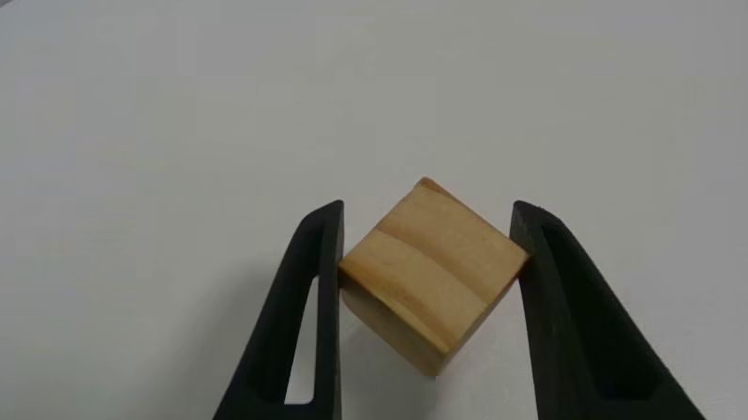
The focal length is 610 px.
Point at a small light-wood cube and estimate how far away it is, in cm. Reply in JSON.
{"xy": [432, 267], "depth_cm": 10.3}
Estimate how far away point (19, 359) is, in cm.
14.7
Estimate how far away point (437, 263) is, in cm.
10.3
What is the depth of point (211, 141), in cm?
17.6
